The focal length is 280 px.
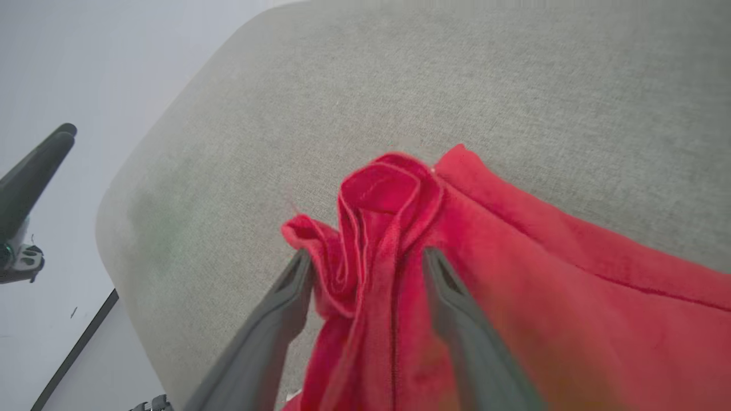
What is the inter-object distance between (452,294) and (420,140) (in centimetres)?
13.6

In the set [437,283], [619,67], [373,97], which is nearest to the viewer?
[437,283]

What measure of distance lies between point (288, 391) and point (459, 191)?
0.478 ft

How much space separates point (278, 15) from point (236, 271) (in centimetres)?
42.6

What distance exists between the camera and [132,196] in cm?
34.9

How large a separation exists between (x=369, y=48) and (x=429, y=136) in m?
0.143

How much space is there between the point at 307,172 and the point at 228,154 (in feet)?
0.358

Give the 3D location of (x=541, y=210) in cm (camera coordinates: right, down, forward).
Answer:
(8.0, 0.3, 12.7)

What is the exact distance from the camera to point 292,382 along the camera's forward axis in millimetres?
159

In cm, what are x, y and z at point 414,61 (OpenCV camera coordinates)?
(4.3, -12.4, 24.3)

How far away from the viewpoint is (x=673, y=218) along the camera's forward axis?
123mm

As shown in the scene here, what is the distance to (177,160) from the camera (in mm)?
324

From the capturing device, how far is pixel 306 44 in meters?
0.337

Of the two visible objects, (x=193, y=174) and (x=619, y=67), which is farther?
(x=193, y=174)

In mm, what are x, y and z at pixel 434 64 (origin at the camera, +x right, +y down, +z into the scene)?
(58, -117, 232)

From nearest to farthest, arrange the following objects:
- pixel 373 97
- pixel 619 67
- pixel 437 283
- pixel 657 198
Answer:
pixel 437 283
pixel 657 198
pixel 619 67
pixel 373 97

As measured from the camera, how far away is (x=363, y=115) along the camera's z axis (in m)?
0.231

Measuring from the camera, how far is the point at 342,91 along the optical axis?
257 millimetres

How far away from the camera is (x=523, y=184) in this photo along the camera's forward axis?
15.7 cm

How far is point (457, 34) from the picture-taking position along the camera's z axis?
24.3 centimetres

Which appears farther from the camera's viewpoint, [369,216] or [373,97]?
[373,97]

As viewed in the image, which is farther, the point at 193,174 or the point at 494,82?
the point at 193,174

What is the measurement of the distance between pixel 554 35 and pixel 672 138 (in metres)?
0.114
